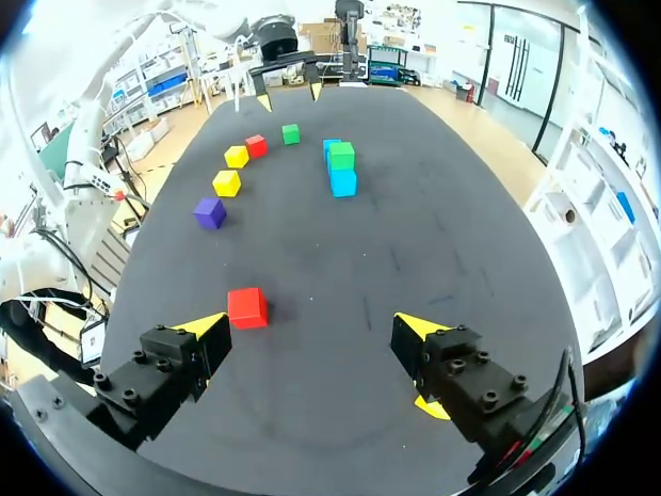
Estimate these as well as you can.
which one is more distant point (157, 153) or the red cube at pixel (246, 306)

point (157, 153)

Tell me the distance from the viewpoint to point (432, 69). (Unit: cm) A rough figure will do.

around 315 cm

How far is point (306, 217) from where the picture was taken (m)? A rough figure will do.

around 0.29 m

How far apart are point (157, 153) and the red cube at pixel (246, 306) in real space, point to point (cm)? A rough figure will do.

around 296 cm

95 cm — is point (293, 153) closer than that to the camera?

yes

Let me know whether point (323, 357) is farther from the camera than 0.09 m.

yes

